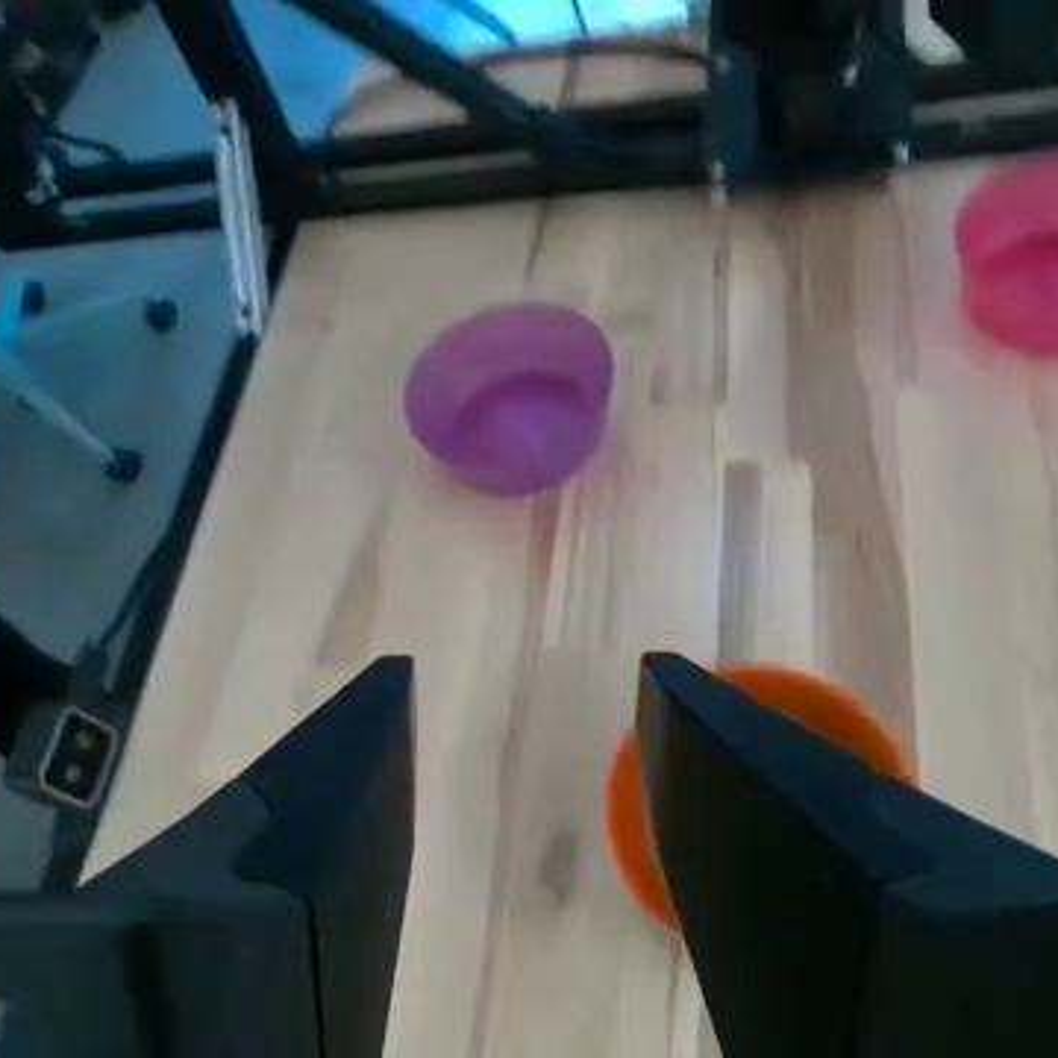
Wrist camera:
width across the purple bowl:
11.8 cm
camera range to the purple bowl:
59.0 cm
